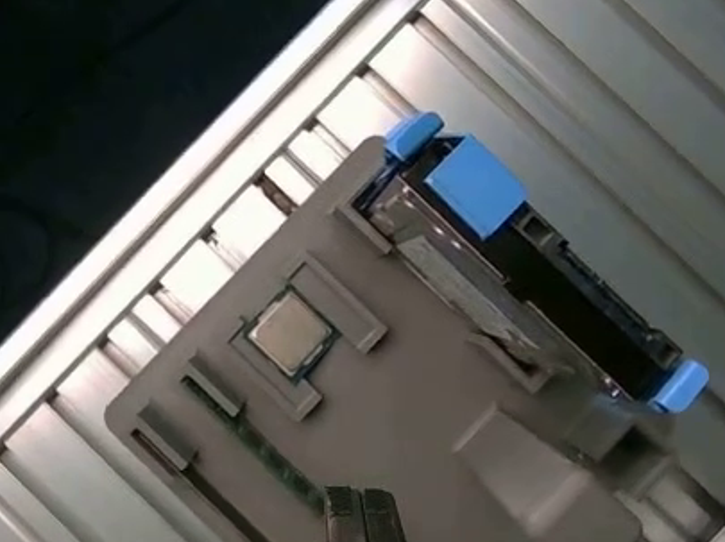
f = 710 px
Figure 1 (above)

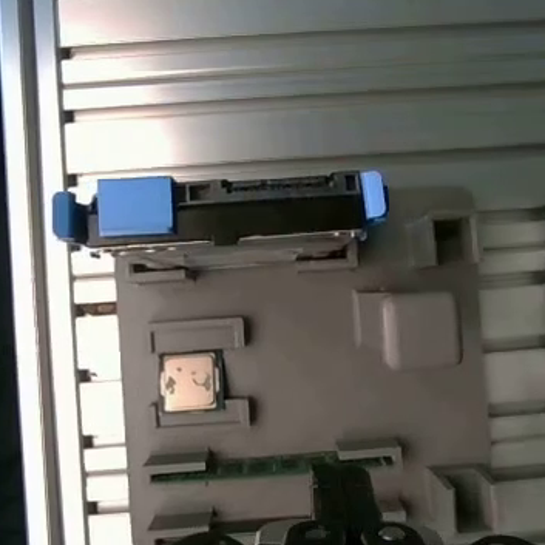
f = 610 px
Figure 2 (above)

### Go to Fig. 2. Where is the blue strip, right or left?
Left

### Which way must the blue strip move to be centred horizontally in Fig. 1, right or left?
Left

